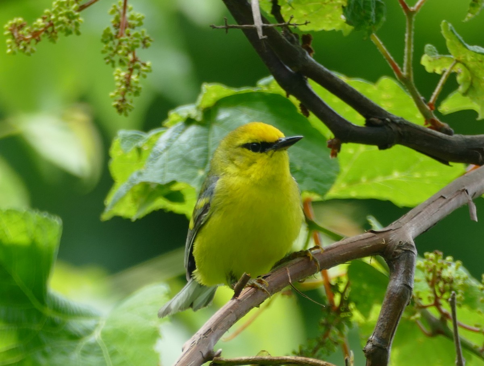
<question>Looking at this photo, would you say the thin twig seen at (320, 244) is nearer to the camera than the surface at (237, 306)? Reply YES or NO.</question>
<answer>NO</answer>
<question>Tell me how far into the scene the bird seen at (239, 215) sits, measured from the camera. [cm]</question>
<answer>33 centimeters</answer>
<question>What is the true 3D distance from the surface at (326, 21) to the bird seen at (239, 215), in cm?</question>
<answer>9 centimeters</answer>
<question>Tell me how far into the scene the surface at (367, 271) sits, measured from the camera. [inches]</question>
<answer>12 inches</answer>
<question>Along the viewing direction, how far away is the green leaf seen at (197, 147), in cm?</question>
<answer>31 centimeters</answer>
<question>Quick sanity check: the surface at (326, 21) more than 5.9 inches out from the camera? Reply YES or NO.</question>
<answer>YES</answer>
